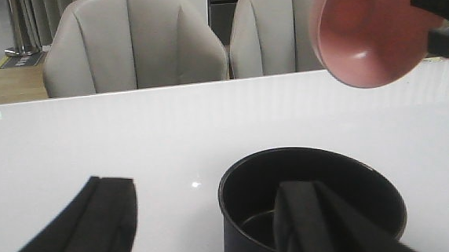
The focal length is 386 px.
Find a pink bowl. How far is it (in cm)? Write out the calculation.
Pixel: (369, 15)
Opposite edges: (311, 16), (437, 16)
Size in pixels = 437 - 311 = 126 px
True size ~ 12.2 cm
Distance = focal length * true size / size in pixels = 386 * 12.2 / 126 = 37.4 cm
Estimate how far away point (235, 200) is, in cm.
42.5
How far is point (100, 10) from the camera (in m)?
1.023
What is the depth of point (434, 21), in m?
0.372
